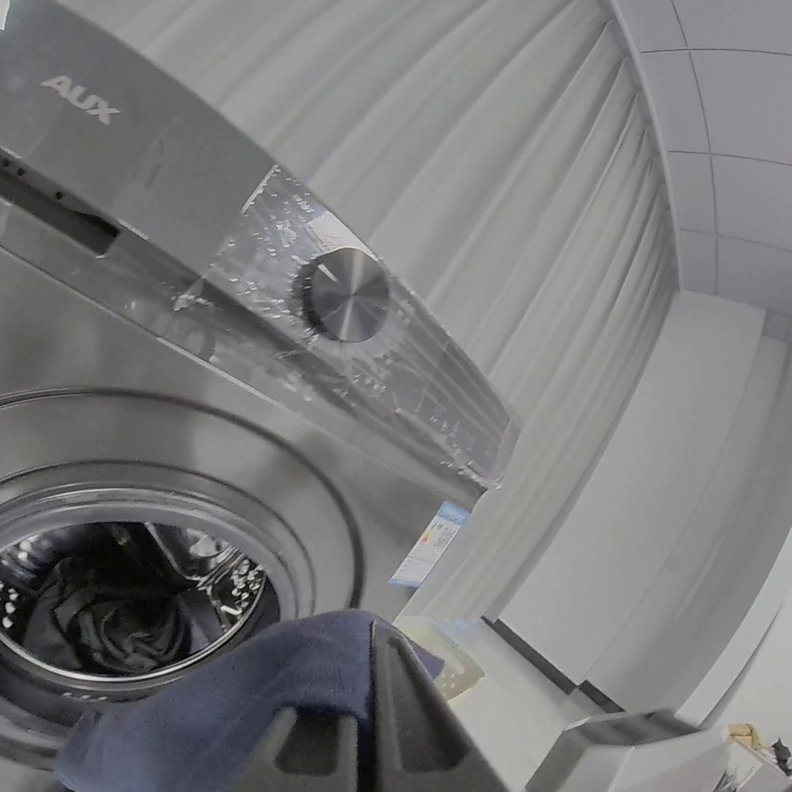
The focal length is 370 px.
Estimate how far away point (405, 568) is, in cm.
40.8
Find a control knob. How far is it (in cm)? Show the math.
Pixel: (341, 292)
Endpoints: (330, 251), (361, 342)
Size in the image = √((361 − 330)² + (342 − 251)²) = 96 px
True size ≈ 6.2 cm
Distance from the camera = focal length × true size ÷ size in the image = 370 × 6.2 ÷ 96 = 23.9 cm
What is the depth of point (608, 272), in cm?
138.8
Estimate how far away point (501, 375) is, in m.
1.26
